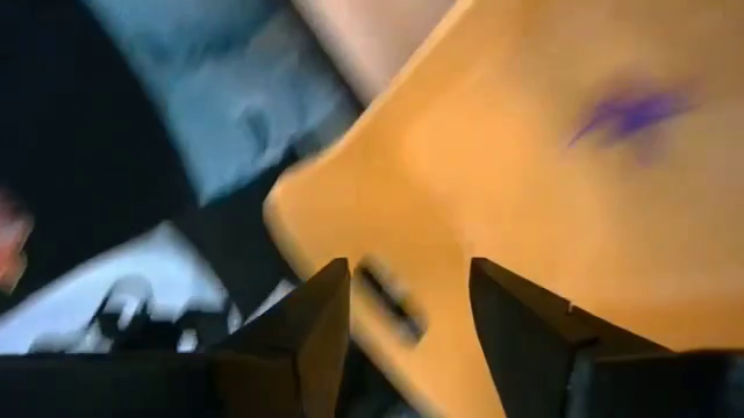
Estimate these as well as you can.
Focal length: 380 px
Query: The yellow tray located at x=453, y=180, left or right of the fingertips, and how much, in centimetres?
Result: 2.5 centimetres to the right or so.
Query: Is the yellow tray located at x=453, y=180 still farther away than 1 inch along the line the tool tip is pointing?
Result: yes
